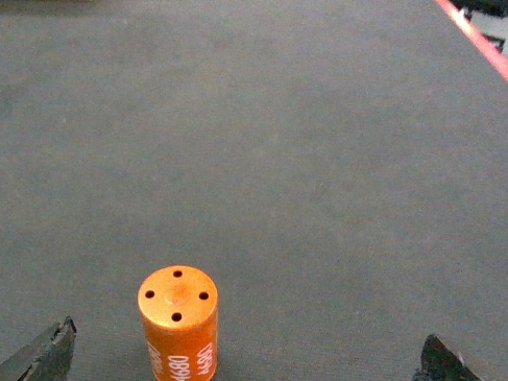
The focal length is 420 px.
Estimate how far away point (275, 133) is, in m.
0.521
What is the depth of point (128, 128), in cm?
53.2
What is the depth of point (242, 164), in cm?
47.2
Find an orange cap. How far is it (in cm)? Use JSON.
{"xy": [178, 298], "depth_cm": 23.6}
